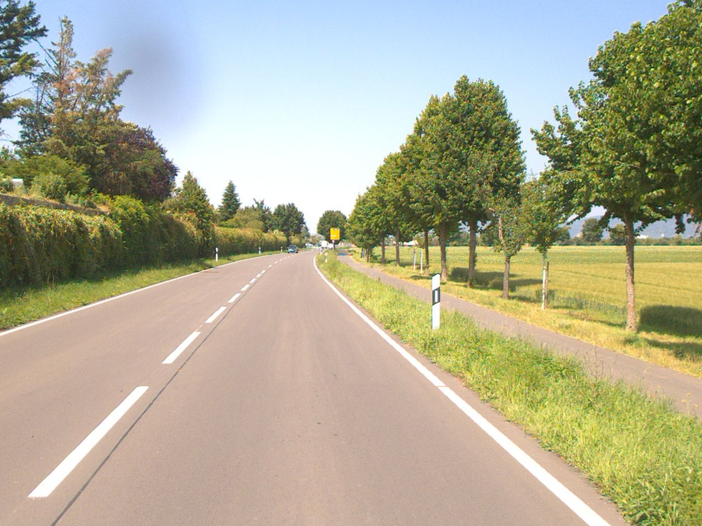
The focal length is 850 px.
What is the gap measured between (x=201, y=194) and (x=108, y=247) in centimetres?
3618

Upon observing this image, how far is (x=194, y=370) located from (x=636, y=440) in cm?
578

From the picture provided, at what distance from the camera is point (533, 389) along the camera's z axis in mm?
8332

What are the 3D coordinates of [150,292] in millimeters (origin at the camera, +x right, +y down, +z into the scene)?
(-6254, 888, 26148)

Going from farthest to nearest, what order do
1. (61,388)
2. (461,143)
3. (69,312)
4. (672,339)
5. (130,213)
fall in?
(461,143) → (130,213) → (672,339) → (69,312) → (61,388)

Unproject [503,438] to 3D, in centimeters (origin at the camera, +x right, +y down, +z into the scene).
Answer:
(124, 136, 700)

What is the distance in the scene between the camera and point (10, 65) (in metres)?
39.6

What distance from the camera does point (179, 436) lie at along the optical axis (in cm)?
684

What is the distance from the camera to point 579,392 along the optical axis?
26.5ft

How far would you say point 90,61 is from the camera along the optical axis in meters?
41.2

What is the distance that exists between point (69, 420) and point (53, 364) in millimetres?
3539

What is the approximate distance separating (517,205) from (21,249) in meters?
24.0

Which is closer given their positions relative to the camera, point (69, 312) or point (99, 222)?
point (69, 312)

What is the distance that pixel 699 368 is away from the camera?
657 inches

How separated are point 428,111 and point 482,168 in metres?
16.0

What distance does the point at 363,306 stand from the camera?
72.3ft

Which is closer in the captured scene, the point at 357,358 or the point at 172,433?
the point at 172,433

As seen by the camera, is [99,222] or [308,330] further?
[99,222]

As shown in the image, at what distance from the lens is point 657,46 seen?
1732 cm

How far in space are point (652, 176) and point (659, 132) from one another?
0.83 m

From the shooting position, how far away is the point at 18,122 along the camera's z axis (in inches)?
1644

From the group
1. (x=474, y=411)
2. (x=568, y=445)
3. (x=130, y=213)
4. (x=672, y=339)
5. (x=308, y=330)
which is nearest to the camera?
(x=568, y=445)

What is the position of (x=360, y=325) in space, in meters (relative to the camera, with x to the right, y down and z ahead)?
(0.18, 1.18, 16.76)
